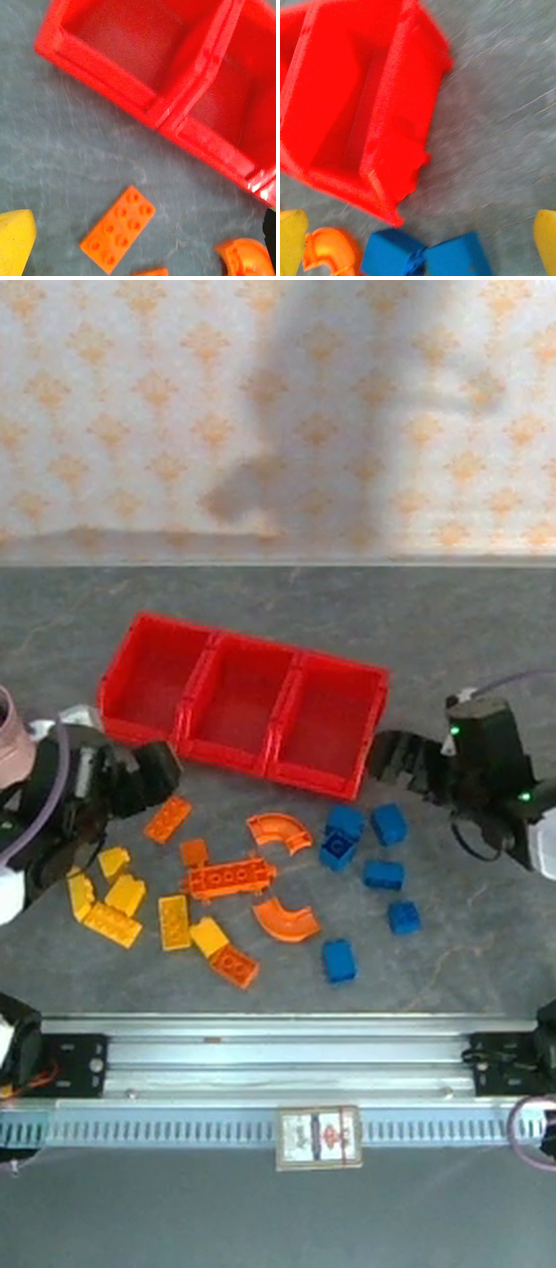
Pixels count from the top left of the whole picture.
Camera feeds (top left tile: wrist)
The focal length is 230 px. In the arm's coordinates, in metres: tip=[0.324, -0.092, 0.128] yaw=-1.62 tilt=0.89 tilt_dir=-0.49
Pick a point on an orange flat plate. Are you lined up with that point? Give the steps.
Orange flat plate: pixel (117, 237)
Where the gripper would land, going straight down: (83, 217)
Offset right in the image ≈ 0.027 m
Offset up in the image ≈ -0.016 m
Image right, in the arm's axes = (cos(yaw), sin(yaw)) = (cos(-1.62), sin(-1.62)) = (-0.049, -0.999)
Image up, in the arm's axes = (-sin(yaw), cos(yaw)) = (0.999, -0.049)
Move = offset right * image right + offset up * image up = 0.027 * (-0.049, -0.999) + (-0.016) * (0.999, -0.049) = (-0.017, -0.026) m
Goal = tip + move = (0.324, -0.092) + (-0.017, -0.026) = (0.307, -0.118) m
Length of the move = sqrt((-0.017)^2 + (-0.026)^2) = 0.031 m
Lined up (within 0.02 m)? 0.031 >= 0.02, so no
